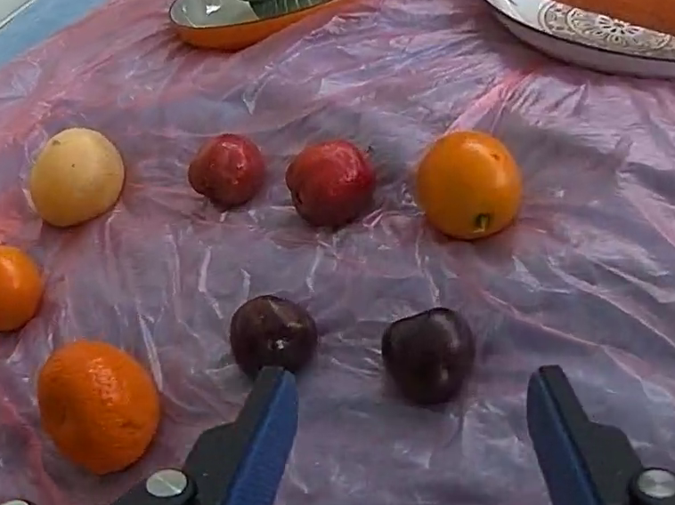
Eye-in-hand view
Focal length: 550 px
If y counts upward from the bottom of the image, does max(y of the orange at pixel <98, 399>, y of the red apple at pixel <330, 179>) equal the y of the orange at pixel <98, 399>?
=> No
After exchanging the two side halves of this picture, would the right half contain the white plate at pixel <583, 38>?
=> No
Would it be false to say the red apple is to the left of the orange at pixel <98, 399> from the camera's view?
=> Yes
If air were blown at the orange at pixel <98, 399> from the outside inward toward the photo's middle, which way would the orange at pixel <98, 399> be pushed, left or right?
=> Right
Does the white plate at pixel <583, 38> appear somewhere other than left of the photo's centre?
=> Yes
